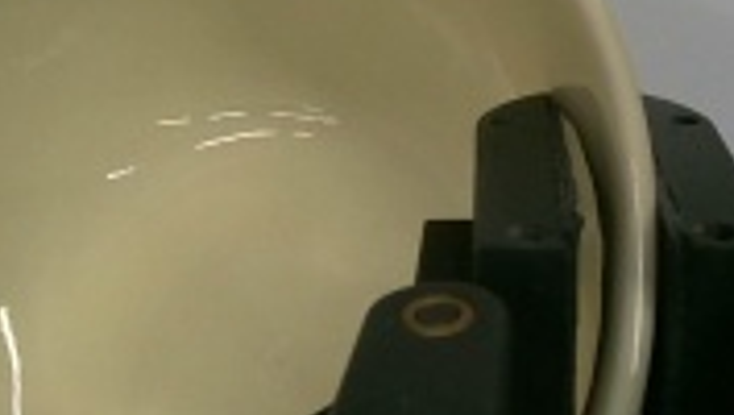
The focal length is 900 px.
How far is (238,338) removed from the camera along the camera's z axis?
18.8 cm

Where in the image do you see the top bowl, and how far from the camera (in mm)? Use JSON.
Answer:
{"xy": [126, 226], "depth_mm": 192}

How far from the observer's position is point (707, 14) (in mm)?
226

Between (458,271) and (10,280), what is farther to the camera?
(10,280)

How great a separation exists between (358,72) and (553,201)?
0.336ft

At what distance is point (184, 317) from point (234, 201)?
25mm

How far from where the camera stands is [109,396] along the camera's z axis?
18.8cm

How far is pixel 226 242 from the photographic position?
19.1 centimetres

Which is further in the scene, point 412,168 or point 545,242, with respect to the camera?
point 412,168

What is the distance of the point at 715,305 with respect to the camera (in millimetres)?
73

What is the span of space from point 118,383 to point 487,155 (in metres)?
0.120

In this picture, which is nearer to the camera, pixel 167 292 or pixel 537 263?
pixel 537 263

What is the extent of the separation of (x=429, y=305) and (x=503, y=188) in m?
0.017

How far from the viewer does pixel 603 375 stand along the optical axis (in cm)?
8.0

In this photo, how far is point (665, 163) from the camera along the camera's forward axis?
8.5 cm

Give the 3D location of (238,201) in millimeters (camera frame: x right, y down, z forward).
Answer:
(-25, -2, 192)

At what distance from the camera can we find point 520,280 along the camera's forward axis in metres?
0.076

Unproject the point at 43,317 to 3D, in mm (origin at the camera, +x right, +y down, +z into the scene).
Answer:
(-61, 21, 189)
